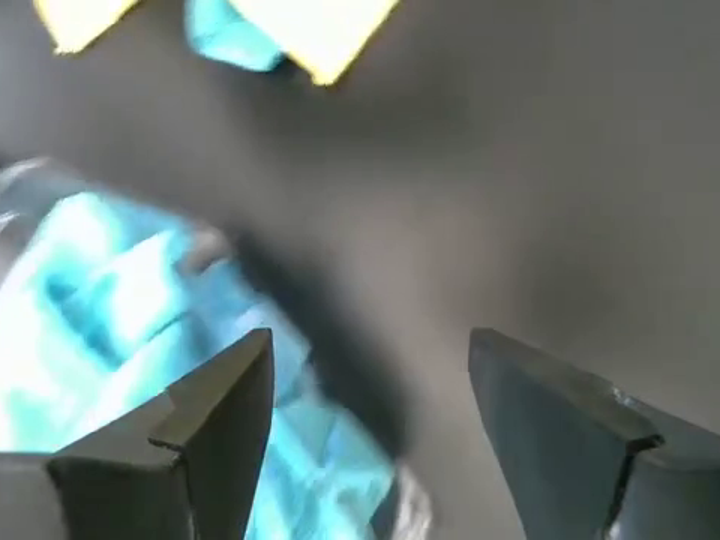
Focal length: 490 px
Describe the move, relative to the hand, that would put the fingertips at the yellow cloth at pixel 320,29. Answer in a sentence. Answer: Relative to the gripper's fingertips, the yellow cloth at pixel 320,29 is positioned 0.6 inches left, 3.6 inches up and 7.6 inches forward.
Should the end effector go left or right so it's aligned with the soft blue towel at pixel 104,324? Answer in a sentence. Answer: For alignment with the soft blue towel at pixel 104,324, the direction of travel is left.
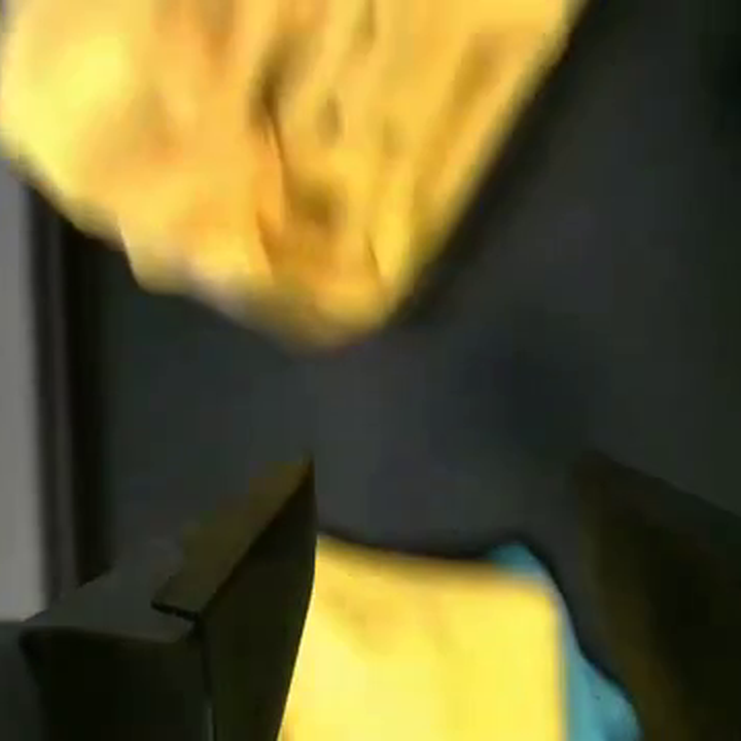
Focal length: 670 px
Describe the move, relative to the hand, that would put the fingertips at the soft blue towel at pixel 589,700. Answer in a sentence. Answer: Relative to the gripper's fingertips, the soft blue towel at pixel 589,700 is positioned 3.0 inches right, 6.8 inches down and 4.9 inches forward.
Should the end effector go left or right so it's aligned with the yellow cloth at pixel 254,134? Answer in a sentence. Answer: For alignment with the yellow cloth at pixel 254,134, the direction of travel is left.
